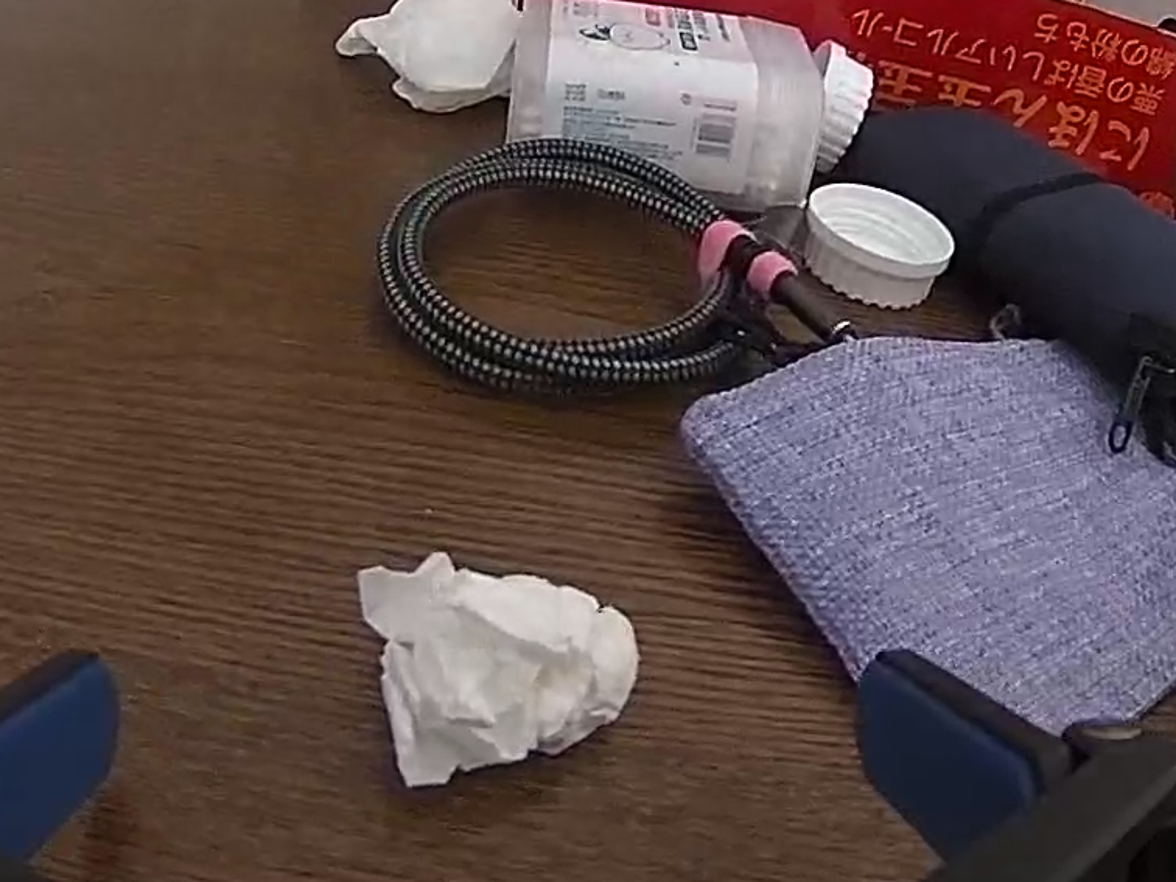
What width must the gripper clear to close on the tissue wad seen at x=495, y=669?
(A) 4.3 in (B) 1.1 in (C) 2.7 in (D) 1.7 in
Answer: B
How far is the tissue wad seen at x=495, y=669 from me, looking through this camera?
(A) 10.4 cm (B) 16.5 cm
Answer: B
